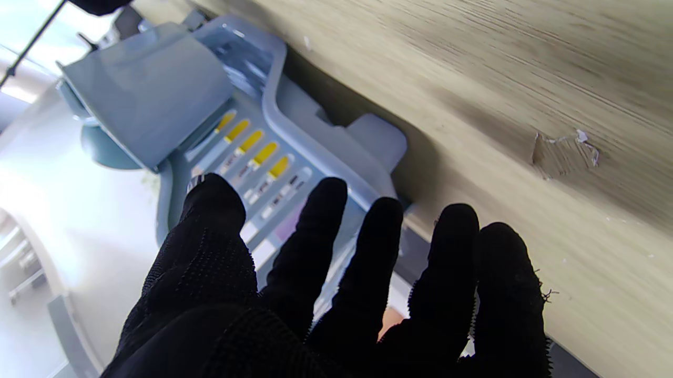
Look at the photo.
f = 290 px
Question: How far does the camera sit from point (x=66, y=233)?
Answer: About 82.8 centimetres from the camera.

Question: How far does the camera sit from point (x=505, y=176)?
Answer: About 17.6 centimetres from the camera.

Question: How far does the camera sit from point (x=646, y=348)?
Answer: About 23.2 centimetres from the camera.

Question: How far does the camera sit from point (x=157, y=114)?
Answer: About 22.5 centimetres from the camera.

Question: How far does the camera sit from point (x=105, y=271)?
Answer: About 77.4 centimetres from the camera.

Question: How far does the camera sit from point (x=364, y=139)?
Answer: About 23.2 centimetres from the camera.

